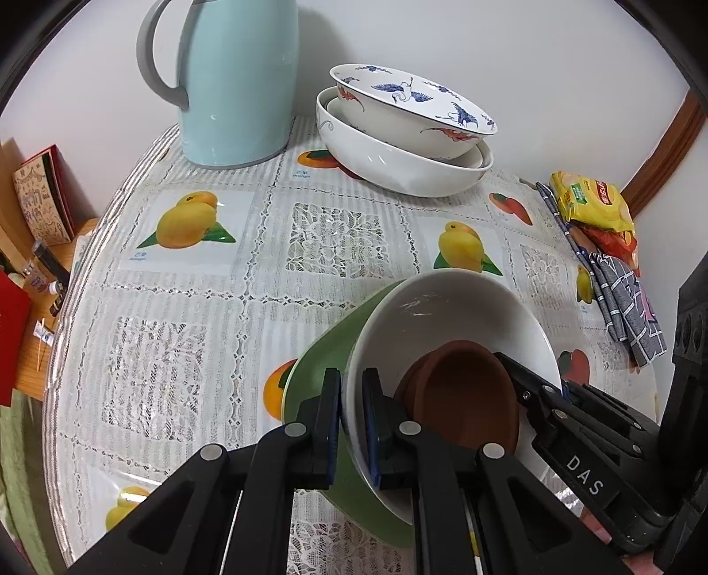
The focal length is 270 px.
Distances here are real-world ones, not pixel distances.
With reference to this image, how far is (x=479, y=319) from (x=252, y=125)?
25.2cm

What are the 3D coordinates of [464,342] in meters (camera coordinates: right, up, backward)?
(0.055, -0.016, -0.120)

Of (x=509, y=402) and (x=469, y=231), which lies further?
(x=469, y=231)

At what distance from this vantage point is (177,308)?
15.7cm

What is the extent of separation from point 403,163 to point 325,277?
0.110 metres

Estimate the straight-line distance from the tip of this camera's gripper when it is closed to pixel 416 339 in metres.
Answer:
0.040

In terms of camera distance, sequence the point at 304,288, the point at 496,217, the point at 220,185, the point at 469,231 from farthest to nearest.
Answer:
the point at 496,217
the point at 469,231
the point at 220,185
the point at 304,288

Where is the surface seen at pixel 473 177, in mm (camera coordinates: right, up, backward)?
(114, 120, -211)

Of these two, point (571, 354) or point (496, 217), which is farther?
point (496, 217)

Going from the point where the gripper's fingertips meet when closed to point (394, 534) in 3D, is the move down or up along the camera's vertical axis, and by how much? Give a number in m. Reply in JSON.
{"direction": "down", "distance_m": 0.072}

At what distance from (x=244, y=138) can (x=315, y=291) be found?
17.3 cm

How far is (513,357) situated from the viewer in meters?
0.138

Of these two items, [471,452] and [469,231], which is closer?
[471,452]

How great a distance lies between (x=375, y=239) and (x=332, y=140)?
0.098 m

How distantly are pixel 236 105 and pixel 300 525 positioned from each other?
32.0 centimetres

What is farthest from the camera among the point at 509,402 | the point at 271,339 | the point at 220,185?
the point at 220,185

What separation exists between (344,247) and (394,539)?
19.6 centimetres

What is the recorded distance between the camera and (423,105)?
0.267 m

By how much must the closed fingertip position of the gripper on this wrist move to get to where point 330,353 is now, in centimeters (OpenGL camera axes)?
(-1.0, 1.2, -0.8)

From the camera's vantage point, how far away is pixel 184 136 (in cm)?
19.9

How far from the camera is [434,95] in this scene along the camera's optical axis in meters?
0.254

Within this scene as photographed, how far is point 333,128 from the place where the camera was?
0.193m

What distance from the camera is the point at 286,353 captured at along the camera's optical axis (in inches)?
6.42

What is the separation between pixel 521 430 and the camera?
0.118m

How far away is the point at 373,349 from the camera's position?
0.113m

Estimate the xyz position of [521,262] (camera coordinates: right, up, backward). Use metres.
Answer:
(0.193, 0.051, -0.259)

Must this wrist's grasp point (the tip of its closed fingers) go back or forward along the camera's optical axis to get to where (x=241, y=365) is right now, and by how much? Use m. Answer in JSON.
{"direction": "forward", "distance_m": 0.023}
